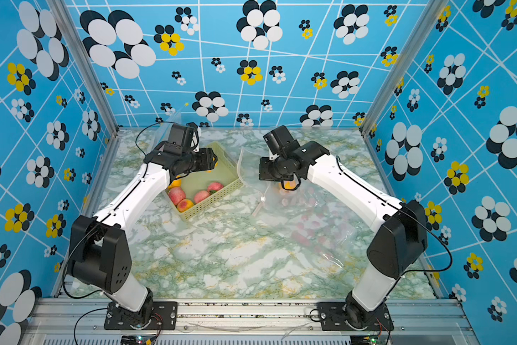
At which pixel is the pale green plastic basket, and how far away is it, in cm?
(225, 171), 109.0 cm
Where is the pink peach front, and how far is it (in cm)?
(202, 194), 93.7 cm
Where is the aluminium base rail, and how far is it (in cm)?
(73, 327), 68.0 cm
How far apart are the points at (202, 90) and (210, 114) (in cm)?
13.0
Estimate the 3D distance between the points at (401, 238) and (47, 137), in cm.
95.2
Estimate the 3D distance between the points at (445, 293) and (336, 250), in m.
0.339
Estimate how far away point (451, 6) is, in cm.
78.9
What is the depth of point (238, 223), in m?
0.938
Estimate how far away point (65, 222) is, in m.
0.909
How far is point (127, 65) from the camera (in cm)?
102.1
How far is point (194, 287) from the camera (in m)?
0.806
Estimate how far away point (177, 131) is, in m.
0.659
